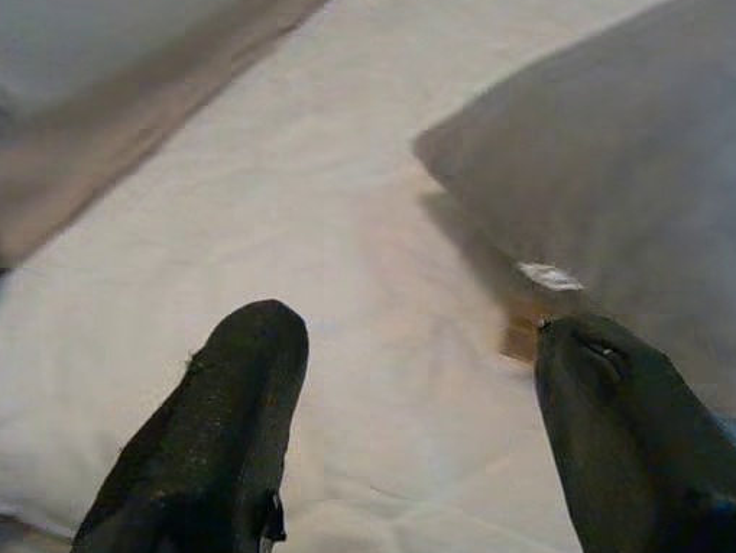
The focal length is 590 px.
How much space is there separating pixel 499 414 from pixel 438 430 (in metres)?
0.032

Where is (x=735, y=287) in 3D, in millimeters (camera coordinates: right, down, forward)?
(122, 4, 192)

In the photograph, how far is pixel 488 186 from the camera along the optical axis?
1.008ft

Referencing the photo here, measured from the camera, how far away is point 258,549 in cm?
7.1

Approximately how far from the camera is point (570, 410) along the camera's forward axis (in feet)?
0.278

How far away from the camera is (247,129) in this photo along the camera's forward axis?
590mm

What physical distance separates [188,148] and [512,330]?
405 mm

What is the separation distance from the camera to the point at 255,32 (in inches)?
31.32

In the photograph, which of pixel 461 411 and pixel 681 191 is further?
pixel 461 411

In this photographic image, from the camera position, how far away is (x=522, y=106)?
0.998ft

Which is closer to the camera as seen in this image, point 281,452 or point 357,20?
point 281,452

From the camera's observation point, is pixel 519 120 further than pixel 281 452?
Yes

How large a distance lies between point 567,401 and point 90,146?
1.950 feet

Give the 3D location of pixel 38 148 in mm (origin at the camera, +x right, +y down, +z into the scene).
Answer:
(-302, -117, 541)

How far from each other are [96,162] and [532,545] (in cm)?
51.6

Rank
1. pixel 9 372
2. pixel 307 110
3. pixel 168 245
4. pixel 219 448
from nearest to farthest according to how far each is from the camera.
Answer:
pixel 219 448, pixel 9 372, pixel 168 245, pixel 307 110

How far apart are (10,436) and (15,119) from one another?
0.305 metres

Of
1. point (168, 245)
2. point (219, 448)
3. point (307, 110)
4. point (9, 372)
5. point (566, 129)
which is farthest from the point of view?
point (307, 110)

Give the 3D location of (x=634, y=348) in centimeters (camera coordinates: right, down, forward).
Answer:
(3.6, 1.0, 7.9)

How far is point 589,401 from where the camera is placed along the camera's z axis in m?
0.078

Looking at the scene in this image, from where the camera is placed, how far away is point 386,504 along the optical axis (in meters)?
0.279

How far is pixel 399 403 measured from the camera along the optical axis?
31.1cm

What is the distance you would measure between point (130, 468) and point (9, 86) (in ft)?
1.895
